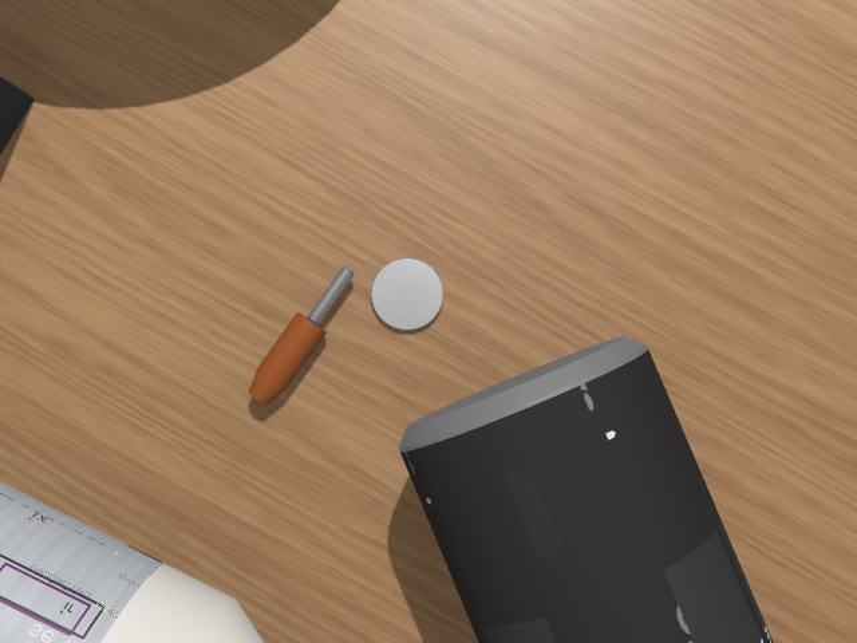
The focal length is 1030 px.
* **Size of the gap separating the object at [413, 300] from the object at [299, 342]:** 0.6 cm
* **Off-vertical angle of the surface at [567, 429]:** 84°
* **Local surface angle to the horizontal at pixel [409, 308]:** 0°
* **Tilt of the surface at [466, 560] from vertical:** 34°
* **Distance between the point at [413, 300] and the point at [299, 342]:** 3.4 cm
